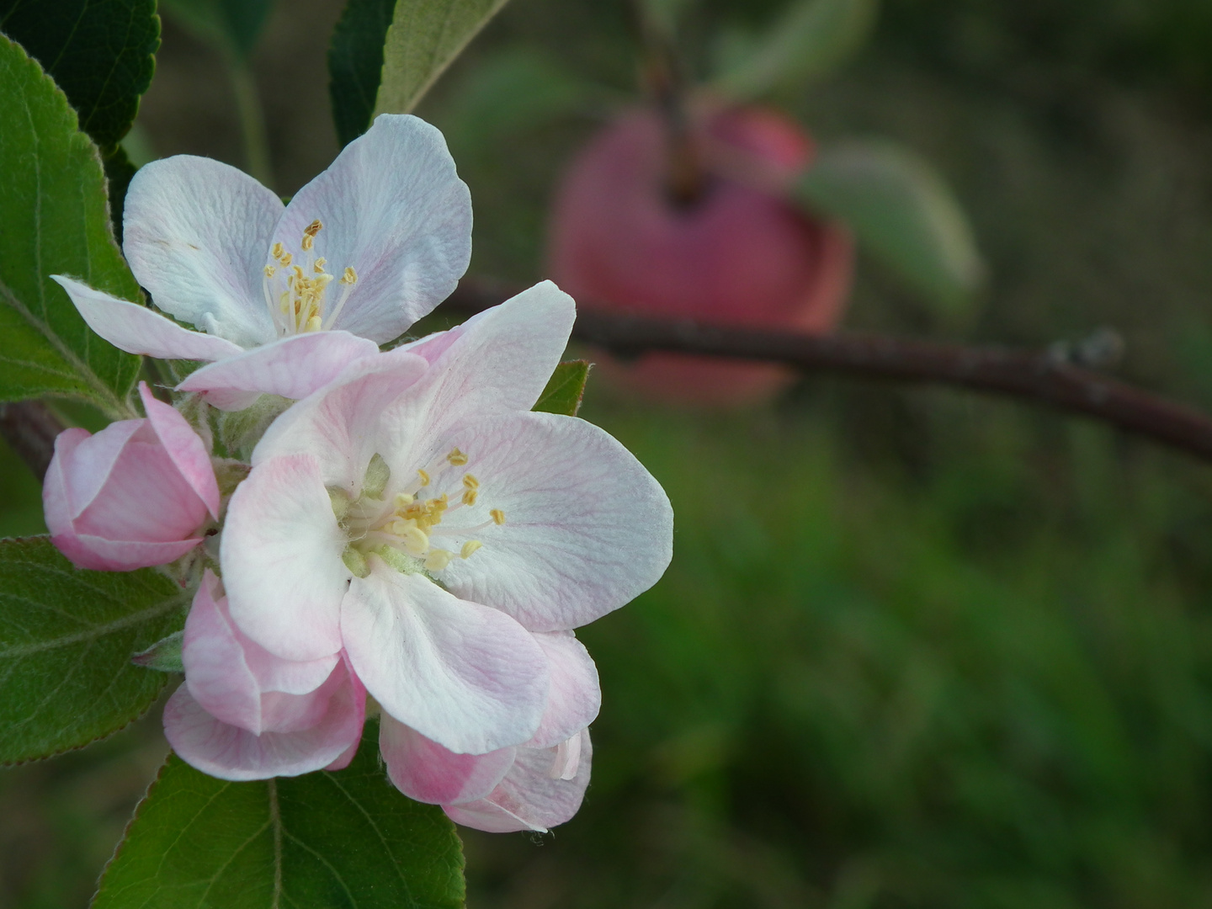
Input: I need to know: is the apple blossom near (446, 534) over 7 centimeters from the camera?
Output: yes
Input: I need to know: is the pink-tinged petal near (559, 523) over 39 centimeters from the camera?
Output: no
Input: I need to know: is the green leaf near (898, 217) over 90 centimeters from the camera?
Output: no
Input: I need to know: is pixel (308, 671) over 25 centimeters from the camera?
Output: no
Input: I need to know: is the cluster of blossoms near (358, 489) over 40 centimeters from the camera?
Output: no
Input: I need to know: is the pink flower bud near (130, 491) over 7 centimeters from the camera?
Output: yes
